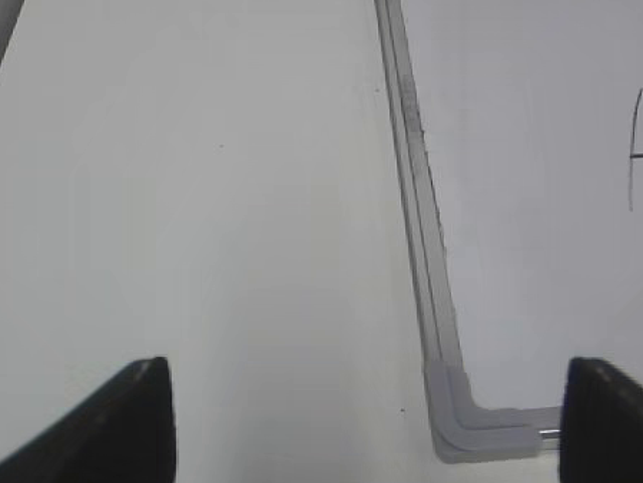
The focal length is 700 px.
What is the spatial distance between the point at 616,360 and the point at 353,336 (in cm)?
13.5

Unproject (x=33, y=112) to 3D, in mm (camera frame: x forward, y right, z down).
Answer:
(543, -219, -98)

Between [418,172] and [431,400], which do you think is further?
[418,172]

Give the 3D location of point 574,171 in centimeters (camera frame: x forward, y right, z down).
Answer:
(42.6, 15.5, -4.3)

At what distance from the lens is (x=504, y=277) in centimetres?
39.1

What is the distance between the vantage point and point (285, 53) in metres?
0.541

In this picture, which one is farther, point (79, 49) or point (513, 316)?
point (79, 49)

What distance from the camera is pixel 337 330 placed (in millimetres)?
391

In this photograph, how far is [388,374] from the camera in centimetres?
37.1

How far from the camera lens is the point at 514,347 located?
1.200 feet

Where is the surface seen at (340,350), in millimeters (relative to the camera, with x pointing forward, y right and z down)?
(384, 10, 59)

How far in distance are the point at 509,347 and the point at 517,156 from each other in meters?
0.134

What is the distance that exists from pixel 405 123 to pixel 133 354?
22.8cm

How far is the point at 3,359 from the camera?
414 mm

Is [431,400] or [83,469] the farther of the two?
[431,400]

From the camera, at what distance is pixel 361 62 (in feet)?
1.709

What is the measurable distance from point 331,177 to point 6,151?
0.806 feet

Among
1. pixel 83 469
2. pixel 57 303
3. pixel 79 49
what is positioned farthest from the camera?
pixel 79 49

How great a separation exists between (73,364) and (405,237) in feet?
0.670

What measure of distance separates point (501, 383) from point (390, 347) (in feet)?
0.200

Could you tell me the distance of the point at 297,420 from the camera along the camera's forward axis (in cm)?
36.5

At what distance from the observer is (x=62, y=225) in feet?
1.541

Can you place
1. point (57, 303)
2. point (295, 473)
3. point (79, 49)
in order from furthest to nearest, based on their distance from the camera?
point (79, 49) > point (57, 303) > point (295, 473)
